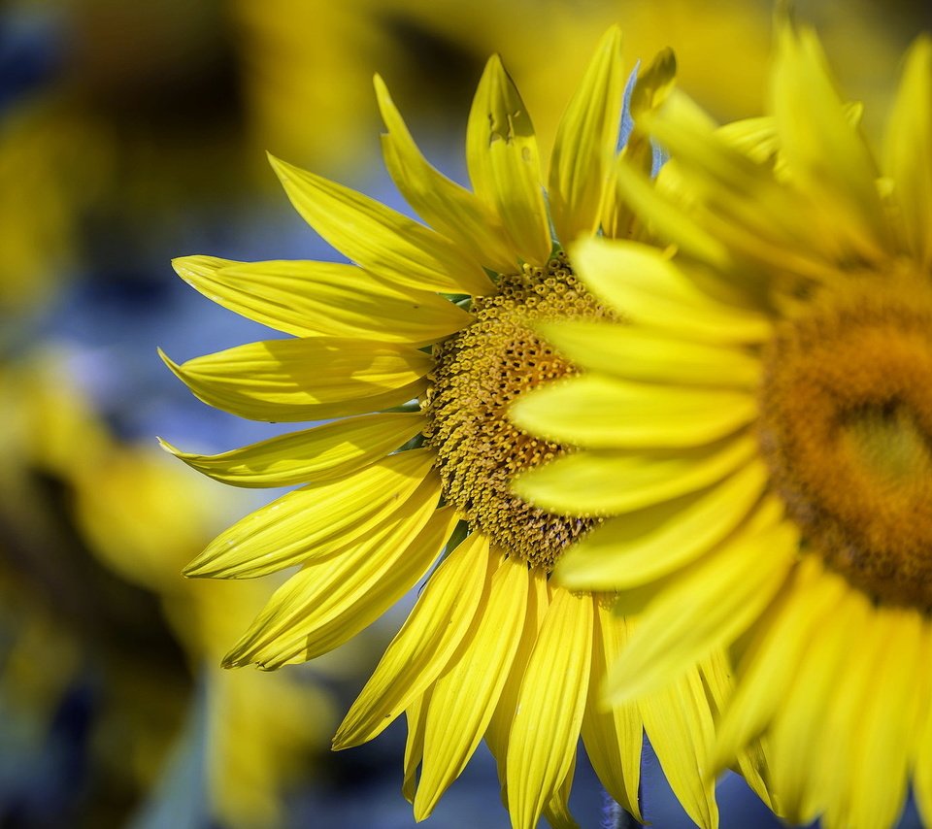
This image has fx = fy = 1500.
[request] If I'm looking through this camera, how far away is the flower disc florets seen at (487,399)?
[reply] 415 mm
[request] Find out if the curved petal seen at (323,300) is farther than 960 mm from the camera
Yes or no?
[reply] no
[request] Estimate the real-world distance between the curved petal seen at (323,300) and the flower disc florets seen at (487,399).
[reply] 56 mm
